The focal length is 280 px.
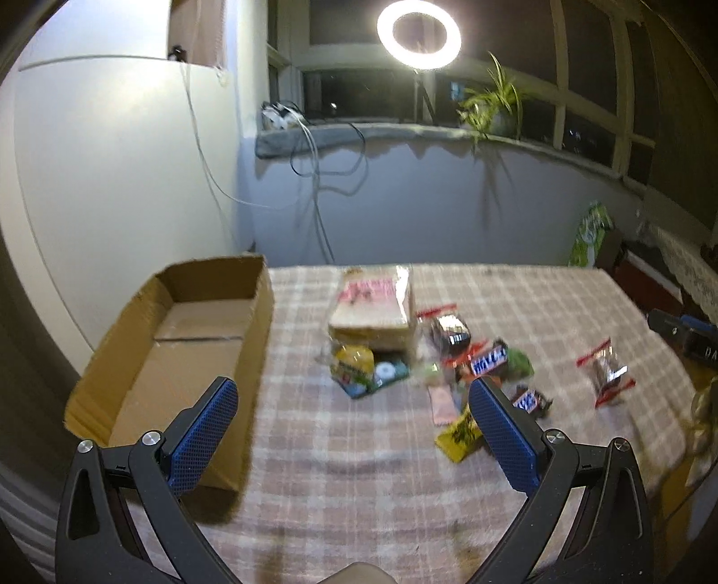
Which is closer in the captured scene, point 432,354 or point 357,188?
point 432,354

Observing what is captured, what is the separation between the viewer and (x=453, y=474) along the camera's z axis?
6.64 inches

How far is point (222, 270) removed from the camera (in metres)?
0.32

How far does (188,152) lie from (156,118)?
0.380ft

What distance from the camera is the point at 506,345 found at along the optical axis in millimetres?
251

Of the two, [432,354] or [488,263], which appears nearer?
[432,354]

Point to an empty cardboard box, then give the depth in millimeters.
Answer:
(179,341), 281 millimeters

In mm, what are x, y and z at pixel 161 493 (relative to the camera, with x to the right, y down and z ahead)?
(-46, 47, 42)

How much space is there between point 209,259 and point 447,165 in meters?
0.65

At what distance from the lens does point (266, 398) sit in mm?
232

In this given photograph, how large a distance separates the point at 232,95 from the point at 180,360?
25.73 inches

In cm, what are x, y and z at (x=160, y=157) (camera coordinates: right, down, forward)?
(-31.0, -22.7, 32.0)

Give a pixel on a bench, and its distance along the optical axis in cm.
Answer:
(359, 449), 19.2 cm

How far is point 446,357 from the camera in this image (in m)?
0.25

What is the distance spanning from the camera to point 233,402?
101 mm

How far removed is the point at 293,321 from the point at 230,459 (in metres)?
0.18

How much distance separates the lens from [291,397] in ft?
0.77

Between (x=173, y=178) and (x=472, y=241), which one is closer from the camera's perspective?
(x=173, y=178)

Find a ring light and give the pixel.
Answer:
(418, 34)

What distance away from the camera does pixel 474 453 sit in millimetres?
181
